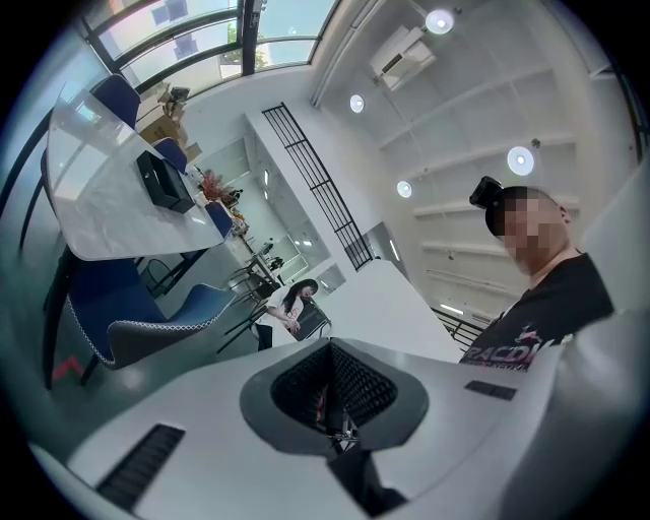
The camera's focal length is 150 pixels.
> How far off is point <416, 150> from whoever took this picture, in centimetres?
367.1
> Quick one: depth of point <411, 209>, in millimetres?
5176
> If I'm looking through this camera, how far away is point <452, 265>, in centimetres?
485.5
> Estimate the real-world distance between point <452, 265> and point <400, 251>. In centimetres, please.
212.8
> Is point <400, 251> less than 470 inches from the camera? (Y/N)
Y.
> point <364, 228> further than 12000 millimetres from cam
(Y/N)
N.
